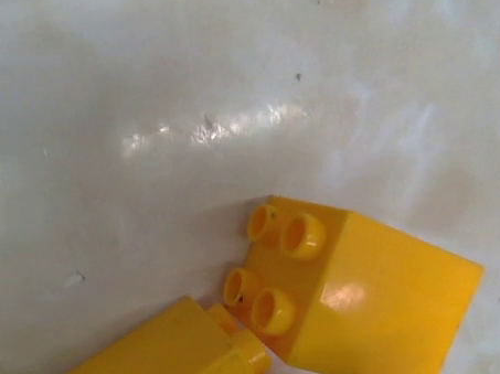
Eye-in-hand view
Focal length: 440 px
**Question:** Give your best guess for how wide the orange lego at (350,297) is. Answer in centimetres. Tell me briefly.
**Answer:** I'd say 3.1 cm.

**Question:** How long is the orange lego at (350,297) please? Answer in centimetres. Tell me briefly.
**Answer:** It's 4.8 cm long.

**Question:** the depth at the orange lego at (350,297)? Answer in centimetres. Tell me briefly.
**Answer:** The depth is 8.4 cm.

